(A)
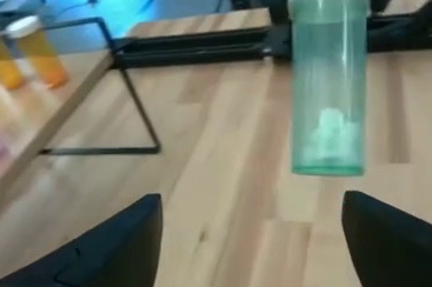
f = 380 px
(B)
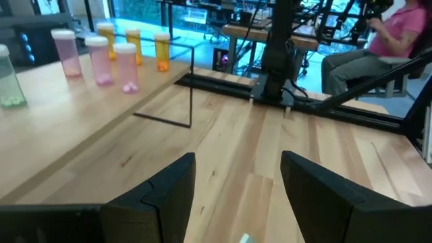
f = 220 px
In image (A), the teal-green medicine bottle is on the right.
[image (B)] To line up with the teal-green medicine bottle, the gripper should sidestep left.
